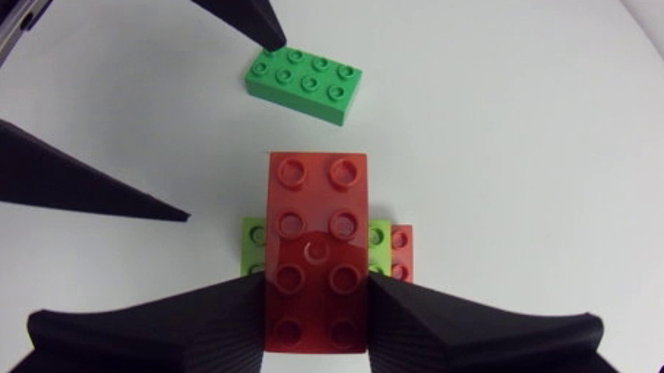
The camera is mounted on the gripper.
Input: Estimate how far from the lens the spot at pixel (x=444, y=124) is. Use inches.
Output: The depth is 7.9 in.
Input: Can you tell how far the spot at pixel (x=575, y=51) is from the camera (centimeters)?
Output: The spot at pixel (x=575, y=51) sits about 23.9 cm away.
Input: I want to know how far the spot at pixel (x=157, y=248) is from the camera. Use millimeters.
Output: Depth: 169 mm.
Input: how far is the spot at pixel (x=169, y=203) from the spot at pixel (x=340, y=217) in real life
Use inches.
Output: 4.9 in or so.
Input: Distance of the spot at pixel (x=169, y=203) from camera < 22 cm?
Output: yes
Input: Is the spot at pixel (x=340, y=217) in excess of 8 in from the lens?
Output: no
